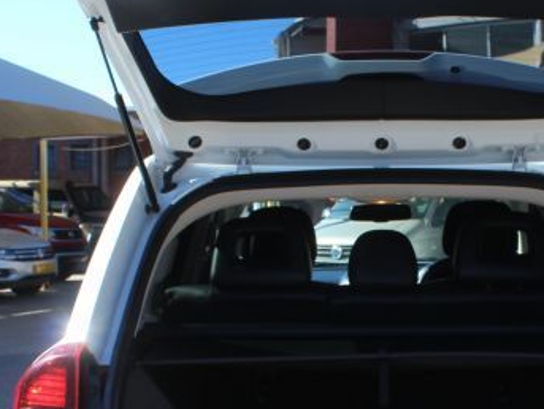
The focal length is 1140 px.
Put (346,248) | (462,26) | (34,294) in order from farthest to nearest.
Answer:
(34,294) → (346,248) → (462,26)

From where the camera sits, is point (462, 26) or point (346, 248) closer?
point (462, 26)

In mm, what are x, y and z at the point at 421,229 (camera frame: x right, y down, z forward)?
(972, 157, 7417)

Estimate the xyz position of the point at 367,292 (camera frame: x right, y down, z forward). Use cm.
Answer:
(34, 32, 411)

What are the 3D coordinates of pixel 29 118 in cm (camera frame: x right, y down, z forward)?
(-407, -143, 2009)

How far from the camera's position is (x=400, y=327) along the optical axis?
3657mm

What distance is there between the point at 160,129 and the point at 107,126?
17.1 metres

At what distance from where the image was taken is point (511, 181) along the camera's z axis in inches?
138

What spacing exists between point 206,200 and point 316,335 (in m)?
0.53

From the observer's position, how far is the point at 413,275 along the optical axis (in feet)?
14.1

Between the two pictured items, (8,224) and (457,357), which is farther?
(8,224)

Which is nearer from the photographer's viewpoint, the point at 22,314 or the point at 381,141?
the point at 381,141

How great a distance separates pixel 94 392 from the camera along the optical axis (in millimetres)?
2942

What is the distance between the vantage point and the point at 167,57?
12.1ft

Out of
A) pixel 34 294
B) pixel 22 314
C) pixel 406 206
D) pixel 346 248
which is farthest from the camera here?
pixel 34 294

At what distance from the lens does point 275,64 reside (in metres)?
3.78

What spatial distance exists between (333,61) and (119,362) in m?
1.25

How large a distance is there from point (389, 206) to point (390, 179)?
2546 millimetres

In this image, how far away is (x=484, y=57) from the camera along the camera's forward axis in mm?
3780

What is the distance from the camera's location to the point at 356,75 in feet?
11.8

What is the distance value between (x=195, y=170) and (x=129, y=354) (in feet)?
2.61

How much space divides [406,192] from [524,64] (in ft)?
2.04

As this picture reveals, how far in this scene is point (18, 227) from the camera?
70.4 ft
